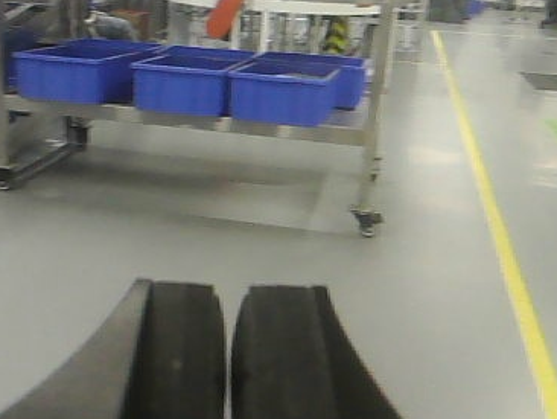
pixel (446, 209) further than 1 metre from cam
yes
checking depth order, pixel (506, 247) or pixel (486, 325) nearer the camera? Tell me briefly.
It looks like pixel (486, 325) is nearer.
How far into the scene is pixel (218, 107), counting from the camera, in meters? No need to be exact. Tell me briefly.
Maybe 2.5 metres.
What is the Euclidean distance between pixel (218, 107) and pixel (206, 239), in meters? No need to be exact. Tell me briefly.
Just about 0.4 metres.
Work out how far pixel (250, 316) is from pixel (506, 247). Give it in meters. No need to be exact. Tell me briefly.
Just about 2.7 metres.
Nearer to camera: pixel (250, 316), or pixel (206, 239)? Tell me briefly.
Pixel (250, 316) is nearer the lens.
